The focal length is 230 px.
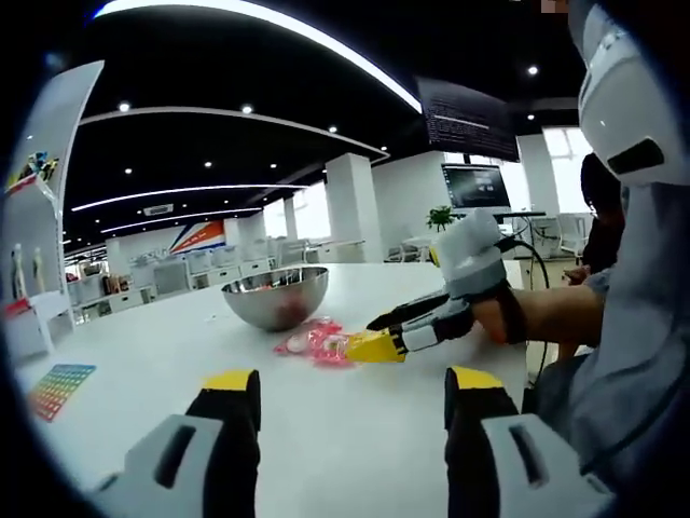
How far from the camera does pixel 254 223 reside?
6056mm

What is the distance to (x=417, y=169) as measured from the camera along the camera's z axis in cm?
484.4

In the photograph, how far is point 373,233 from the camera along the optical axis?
4793 millimetres

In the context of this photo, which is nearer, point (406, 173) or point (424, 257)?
point (424, 257)

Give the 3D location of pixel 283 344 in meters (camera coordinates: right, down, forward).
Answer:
(-0.097, 0.113, 0.292)

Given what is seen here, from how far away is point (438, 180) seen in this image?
4.591 meters

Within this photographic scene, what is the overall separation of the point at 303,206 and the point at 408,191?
108.95 inches

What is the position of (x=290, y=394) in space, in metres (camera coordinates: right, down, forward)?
(-0.064, 0.135, 0.200)

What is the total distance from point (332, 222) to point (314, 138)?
1.869 meters

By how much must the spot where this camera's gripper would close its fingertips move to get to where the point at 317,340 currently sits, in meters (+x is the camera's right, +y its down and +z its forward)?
(-0.043, 0.049, 0.155)

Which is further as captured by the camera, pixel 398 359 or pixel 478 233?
pixel 398 359

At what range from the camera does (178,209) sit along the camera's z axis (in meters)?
5.065

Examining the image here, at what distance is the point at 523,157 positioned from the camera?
127.76 inches

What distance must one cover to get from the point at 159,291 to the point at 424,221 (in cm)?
500.3

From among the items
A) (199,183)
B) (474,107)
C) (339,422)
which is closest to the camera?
(339,422)

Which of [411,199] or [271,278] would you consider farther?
[411,199]

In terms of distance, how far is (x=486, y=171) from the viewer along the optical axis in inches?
35.70

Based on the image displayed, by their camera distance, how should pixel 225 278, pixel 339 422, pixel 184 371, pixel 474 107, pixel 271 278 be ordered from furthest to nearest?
1. pixel 225 278
2. pixel 474 107
3. pixel 271 278
4. pixel 184 371
5. pixel 339 422

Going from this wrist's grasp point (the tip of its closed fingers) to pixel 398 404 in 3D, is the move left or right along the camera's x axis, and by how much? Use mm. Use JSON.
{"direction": "right", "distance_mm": 43}

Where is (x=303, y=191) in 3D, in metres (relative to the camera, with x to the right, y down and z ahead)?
(-1.340, -1.934, 5.844)

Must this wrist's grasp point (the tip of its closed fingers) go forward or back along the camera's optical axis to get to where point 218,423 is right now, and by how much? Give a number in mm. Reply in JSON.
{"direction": "back", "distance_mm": 68}

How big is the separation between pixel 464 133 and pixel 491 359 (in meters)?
0.940

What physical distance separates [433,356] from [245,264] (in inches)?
99.12

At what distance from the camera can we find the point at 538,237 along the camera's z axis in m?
3.273

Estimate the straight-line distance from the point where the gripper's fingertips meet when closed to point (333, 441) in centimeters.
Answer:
8.9

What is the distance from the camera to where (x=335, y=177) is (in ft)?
15.325

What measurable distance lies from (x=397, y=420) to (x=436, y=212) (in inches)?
116.94
